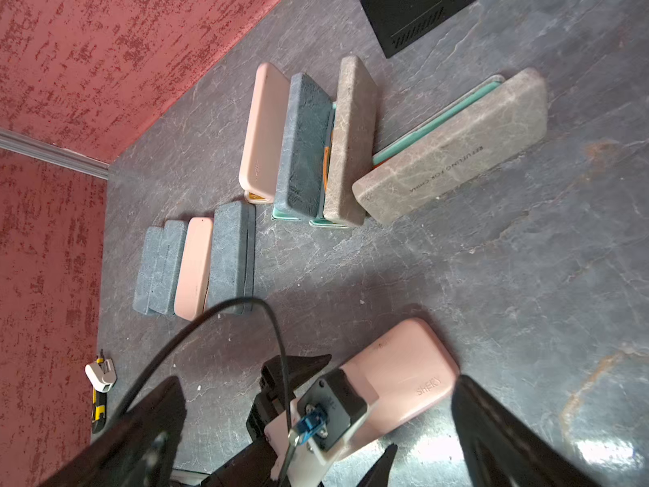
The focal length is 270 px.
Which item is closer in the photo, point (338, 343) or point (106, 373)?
point (338, 343)

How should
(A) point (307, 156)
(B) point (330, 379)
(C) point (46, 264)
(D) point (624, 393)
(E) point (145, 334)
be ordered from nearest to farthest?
1. (B) point (330, 379)
2. (D) point (624, 393)
3. (A) point (307, 156)
4. (E) point (145, 334)
5. (C) point (46, 264)

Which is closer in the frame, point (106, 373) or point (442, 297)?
point (442, 297)

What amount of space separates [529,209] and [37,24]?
0.825 meters

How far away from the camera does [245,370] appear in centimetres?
40.9

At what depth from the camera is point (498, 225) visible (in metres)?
0.271

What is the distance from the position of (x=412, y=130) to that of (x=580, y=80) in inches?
5.84

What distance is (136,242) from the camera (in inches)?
25.17

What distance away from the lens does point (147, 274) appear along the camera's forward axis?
0.526 m

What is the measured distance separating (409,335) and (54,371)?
0.836 meters

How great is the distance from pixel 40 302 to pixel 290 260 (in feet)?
2.271

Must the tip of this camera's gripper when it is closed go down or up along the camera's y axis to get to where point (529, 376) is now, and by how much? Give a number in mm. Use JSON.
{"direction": "down", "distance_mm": 58}

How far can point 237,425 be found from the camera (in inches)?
15.84

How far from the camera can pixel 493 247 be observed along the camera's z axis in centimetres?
27.1

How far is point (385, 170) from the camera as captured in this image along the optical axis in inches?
9.75

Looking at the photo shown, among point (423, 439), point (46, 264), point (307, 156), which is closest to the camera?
point (423, 439)

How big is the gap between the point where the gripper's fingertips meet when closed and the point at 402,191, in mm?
206

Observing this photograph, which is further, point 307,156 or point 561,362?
point 307,156

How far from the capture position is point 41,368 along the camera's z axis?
2.021 feet

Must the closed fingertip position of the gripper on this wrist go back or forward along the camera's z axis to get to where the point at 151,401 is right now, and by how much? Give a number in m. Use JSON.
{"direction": "back", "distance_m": 0.018}

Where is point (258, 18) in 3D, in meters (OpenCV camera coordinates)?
(-0.129, -0.411, 0.522)

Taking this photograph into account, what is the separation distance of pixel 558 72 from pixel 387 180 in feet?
0.630

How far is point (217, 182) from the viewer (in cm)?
51.1

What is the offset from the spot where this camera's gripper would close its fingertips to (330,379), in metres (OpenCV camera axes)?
(0.006, 0.036, 0.089)

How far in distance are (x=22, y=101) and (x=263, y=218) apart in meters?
0.678

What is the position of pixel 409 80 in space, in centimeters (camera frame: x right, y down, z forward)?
(10.5, -18.8, 33.9)

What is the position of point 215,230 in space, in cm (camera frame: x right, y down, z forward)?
(-17.7, -2.1, 43.9)
